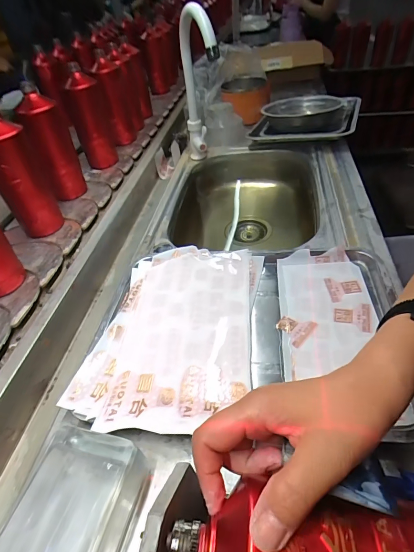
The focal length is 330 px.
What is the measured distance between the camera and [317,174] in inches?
28.41

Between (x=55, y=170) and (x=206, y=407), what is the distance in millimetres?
582

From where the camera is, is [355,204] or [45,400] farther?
[355,204]

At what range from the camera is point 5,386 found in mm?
380

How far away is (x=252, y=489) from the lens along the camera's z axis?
193 millimetres

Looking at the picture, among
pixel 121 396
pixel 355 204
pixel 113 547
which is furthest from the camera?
pixel 355 204

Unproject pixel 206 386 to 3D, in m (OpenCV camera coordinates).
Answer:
(-0.001, 0.126, 0.377)

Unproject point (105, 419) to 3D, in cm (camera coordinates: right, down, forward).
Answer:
(-10.7, 15.2, 35.0)

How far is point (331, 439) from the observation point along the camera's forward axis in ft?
0.569

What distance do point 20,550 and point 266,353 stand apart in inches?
11.33

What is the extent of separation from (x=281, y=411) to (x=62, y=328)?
1.309 ft

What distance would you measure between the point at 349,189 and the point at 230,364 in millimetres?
455

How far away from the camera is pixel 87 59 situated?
123.8 cm

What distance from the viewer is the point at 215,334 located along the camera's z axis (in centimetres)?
43.0

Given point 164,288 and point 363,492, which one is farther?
point 164,288

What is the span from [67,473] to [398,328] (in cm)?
30.4

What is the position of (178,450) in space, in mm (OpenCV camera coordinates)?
(-29, 179, 339)

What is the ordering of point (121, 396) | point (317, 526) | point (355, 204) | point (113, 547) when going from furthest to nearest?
point (355, 204) > point (121, 396) > point (113, 547) > point (317, 526)

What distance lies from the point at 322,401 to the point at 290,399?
0.019 meters

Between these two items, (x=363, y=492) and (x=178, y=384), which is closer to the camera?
(x=363, y=492)

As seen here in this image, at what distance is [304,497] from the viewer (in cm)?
15.9

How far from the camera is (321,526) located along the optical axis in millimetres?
169

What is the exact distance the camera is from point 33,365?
1.396 feet
